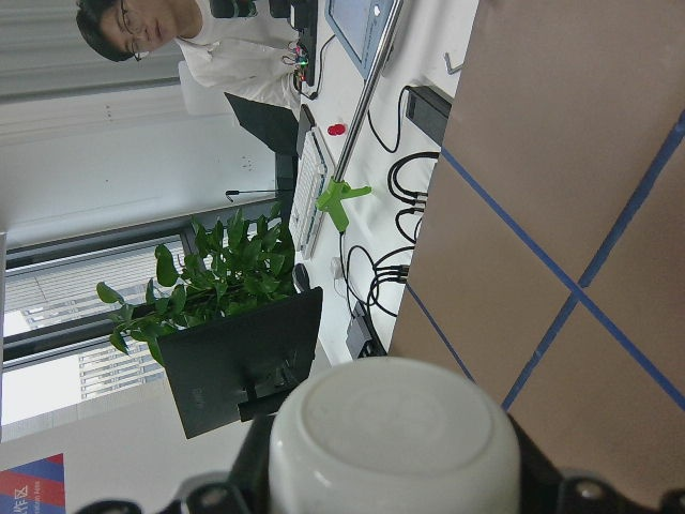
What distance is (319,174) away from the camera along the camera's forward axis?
1.149 m

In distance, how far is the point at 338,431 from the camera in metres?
0.114

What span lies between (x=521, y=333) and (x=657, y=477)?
17.5 cm

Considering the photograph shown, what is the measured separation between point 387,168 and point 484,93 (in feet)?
1.321

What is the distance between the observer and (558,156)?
1.435 feet

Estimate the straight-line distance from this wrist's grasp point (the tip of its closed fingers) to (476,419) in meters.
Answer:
0.049

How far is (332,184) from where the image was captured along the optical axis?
3.016 ft

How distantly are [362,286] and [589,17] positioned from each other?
0.815 m

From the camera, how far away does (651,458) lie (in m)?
0.417

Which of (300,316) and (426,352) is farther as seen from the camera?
(300,316)

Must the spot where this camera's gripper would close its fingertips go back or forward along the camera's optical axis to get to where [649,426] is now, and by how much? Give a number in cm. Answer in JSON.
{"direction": "forward", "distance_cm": 25.2}

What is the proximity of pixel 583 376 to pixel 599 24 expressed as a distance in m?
0.305

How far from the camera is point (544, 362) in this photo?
51.5 cm

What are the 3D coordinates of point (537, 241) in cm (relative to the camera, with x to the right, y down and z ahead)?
(18.7, -1.5, 48.4)

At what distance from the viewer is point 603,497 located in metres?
0.104

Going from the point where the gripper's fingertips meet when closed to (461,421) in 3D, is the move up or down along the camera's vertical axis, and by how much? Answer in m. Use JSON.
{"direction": "up", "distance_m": 0.018}

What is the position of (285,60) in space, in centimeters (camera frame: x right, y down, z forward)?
(-17.2, -56.7, 143.6)

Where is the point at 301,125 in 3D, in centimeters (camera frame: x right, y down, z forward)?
(-11.0, -33.1, 125.5)

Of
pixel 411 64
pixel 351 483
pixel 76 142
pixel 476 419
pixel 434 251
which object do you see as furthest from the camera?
pixel 76 142

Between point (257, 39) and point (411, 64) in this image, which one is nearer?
point (411, 64)

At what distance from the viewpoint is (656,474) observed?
415 millimetres

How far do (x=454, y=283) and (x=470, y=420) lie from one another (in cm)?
53.3

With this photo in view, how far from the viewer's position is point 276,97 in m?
1.557

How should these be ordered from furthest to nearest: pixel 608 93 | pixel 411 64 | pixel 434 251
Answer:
pixel 411 64 > pixel 434 251 > pixel 608 93

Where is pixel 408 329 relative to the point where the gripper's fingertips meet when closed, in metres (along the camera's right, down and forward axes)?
(0.090, 0.058, 0.637)

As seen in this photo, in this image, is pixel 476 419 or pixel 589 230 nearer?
pixel 476 419

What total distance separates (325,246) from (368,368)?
3.899 feet
